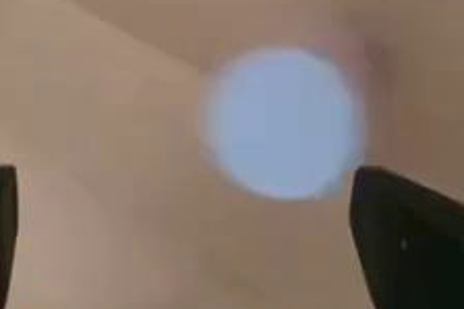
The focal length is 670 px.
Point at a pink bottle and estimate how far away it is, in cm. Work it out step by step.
Location: (284, 121)
Edge pixels: (284, 48), (284, 200)
Span in the image = 200 − 48 = 152 px
Actual span ≈ 2.6 cm
Depth = focal length × actual span ÷ span in the image = 670 × 2.6 ÷ 152 = 11.5 cm
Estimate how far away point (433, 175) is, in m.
0.162
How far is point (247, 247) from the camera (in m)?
0.186
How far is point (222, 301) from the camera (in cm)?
19.3
